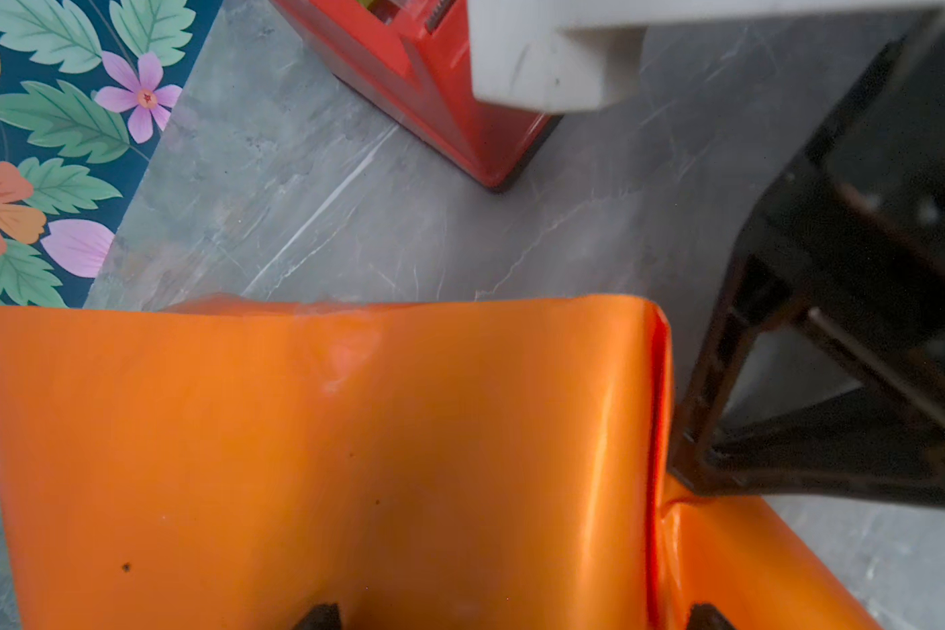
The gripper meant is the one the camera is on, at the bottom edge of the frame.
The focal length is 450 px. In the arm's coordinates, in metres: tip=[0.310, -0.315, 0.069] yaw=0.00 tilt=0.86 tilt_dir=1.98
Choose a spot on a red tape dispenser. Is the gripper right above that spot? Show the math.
Red tape dispenser: at (430, 59)
Where the gripper would land: (523, 627)
Gap right in the picture ~ -0.029 m
Gap up in the picture ~ 0.154 m
Picture right, in the arm's axes = (cos(yaw), sin(yaw)) = (cos(0.00), sin(0.00)) = (1.000, 0.000)
Picture up, in the arm's axes = (-sin(yaw), cos(yaw)) = (0.000, 1.000)
Move = gap right * picture right + gap up * picture up = -0.029 * (1.000, 0.000) + 0.154 * (0.000, 1.000) = (-0.029, 0.154) m
New position = tip + move = (0.310, -0.315) + (-0.029, 0.154) = (0.281, -0.161) m
Length of the move = sqrt((-0.029)**2 + 0.154**2) = 0.157 m
Lined up (within 0.02 m)? 0.157 >= 0.02, so no
